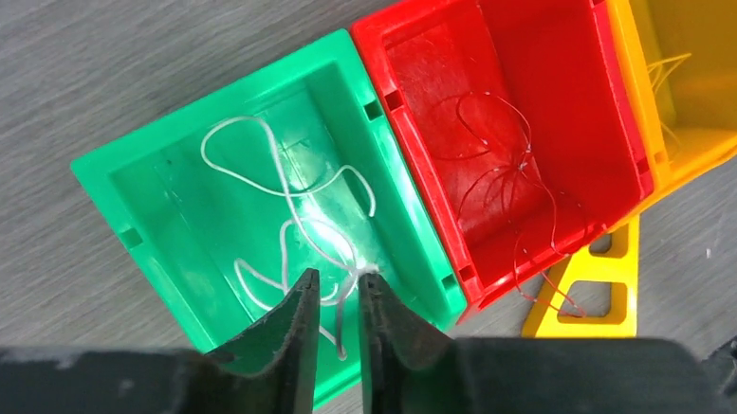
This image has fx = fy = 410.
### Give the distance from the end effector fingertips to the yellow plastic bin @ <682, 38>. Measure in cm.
approximately 29.7 cm

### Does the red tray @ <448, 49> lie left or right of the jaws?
right

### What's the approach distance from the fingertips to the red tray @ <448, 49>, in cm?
approximately 16.7 cm

